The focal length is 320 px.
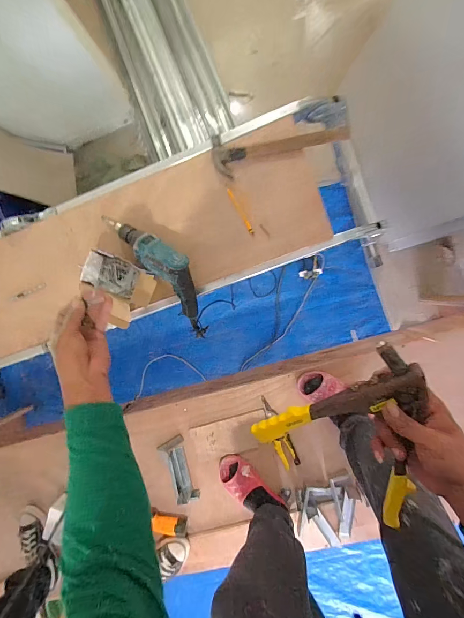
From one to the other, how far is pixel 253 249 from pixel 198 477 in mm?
826

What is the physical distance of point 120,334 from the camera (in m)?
1.79

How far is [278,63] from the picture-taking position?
176.9 centimetres

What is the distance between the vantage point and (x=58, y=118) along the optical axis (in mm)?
1623

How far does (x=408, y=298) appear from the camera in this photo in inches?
66.91

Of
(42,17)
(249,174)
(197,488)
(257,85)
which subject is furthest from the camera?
(257,85)

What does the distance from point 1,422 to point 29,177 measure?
1308 mm

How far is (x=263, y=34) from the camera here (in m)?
1.71

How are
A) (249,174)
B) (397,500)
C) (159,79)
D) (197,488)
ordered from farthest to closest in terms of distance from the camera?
(159,79), (197,488), (249,174), (397,500)

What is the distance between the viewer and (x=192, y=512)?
1.10 meters

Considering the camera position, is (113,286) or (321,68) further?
(321,68)

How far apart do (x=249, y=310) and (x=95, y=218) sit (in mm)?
1096

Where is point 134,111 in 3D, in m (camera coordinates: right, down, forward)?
(-0.528, -1.071, 1.720)

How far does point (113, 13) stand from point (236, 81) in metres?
0.72

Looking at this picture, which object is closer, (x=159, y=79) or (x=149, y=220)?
(x=149, y=220)

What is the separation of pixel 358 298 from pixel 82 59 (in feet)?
6.04

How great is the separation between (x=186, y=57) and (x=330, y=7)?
737 millimetres

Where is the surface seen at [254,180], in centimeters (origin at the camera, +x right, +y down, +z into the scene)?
(5.3, -30.6, 75.6)

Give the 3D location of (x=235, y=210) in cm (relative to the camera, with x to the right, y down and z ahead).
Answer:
(0.9, -24.4, 78.1)

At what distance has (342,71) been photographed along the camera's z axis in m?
1.64

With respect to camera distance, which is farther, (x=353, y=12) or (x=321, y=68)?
(x=321, y=68)

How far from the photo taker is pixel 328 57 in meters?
1.63

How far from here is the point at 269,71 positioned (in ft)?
5.93
